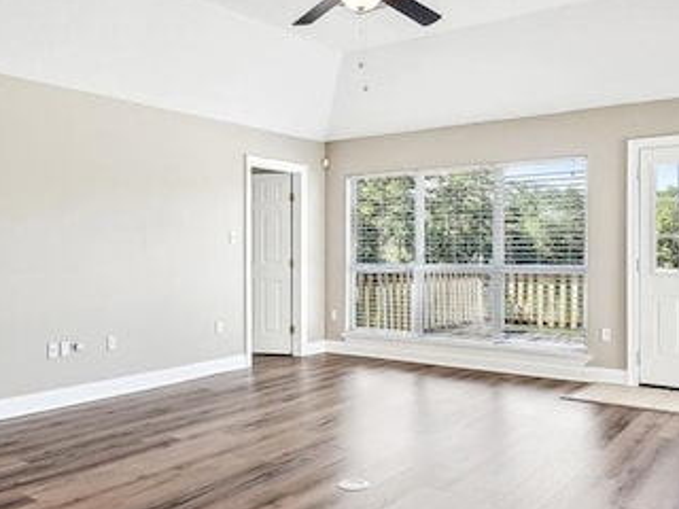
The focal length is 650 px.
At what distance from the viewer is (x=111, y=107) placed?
18.6 ft

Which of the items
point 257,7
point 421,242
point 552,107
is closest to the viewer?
point 257,7

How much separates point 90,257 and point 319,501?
328 cm

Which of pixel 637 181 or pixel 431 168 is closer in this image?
pixel 637 181

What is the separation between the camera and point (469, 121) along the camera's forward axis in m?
6.86

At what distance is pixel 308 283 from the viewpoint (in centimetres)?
784

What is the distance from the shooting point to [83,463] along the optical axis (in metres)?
3.86

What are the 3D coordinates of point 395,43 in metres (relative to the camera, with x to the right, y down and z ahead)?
(0.52, -1.95, 5.98)

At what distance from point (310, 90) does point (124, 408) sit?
3.66 meters

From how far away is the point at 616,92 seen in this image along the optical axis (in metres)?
5.78

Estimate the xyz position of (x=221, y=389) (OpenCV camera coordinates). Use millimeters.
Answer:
(-1061, 1218, 5870)

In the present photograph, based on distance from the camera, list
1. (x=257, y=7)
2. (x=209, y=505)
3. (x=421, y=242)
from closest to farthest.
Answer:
1. (x=209, y=505)
2. (x=257, y=7)
3. (x=421, y=242)

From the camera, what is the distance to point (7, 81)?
195 inches

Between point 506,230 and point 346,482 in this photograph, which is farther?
point 506,230

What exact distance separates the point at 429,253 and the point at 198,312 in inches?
105

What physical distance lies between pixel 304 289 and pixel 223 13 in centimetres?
351

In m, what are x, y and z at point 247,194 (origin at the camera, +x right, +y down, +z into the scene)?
(-0.98, -0.64, 6.92)

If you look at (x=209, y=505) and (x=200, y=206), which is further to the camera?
(x=200, y=206)

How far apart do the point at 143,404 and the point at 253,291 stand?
115 inches

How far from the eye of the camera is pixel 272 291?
26.0ft

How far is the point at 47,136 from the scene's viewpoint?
5.22 metres

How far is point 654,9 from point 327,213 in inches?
170

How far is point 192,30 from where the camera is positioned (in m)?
5.29
